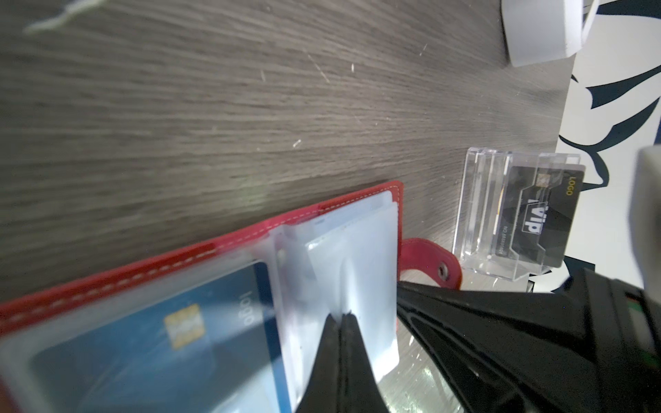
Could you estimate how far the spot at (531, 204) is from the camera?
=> Roughly 20.6 centimetres from the viewpoint.
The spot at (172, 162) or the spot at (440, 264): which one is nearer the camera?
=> That would be the spot at (172, 162).
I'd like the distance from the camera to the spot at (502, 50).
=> It's roughly 20.6 centimetres from the lens.
